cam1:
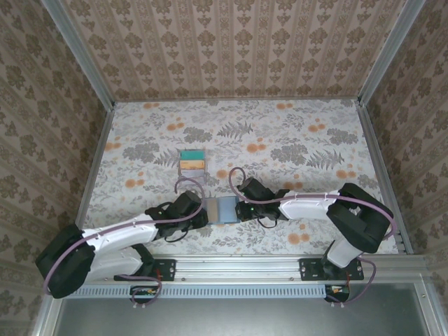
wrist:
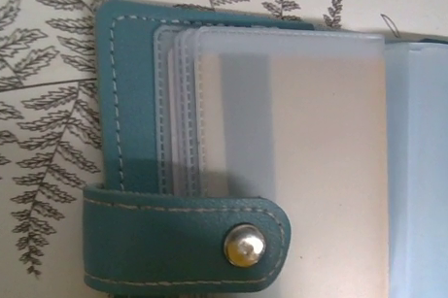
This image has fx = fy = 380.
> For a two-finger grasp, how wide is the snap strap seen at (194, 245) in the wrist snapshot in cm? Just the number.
2.1
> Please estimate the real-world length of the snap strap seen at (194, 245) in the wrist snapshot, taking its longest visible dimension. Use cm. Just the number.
4.4
